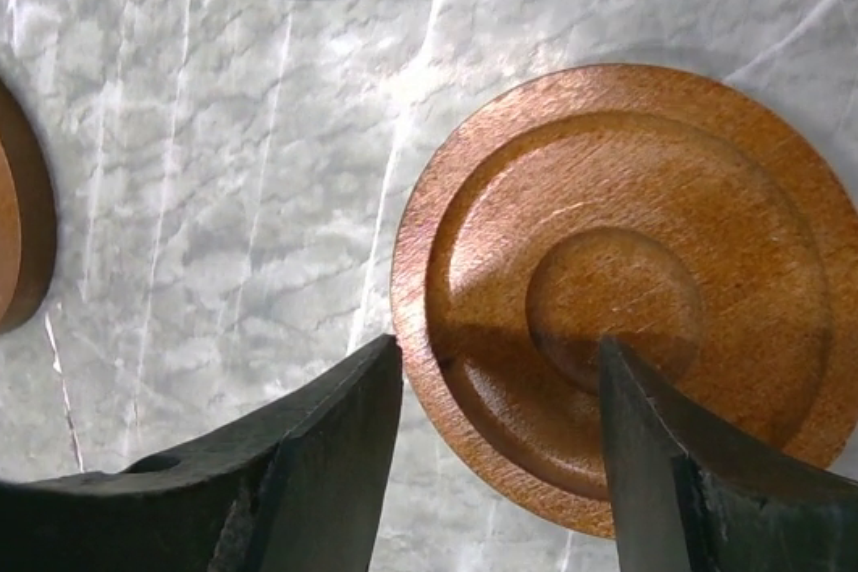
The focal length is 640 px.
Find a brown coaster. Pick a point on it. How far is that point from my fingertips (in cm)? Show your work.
Where the fingertips would meet: at (498, 352), depth ≈ 14.9 cm
Brown coaster: at (21, 191), depth ≈ 20.3 cm
Ahead = object depth - fingertip depth = 20.3 - 14.9 = 5.4 cm
Right of the fingertips ≈ -15.6 cm
Down from the fingertips ≈ -4.5 cm
Total distance = √(ahead² + right² + down²) = √(5.4² + (-15.6)² + (-4.5)²) = 17.1 cm
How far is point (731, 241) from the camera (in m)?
0.134
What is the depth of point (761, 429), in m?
0.139
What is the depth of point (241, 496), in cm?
6.6
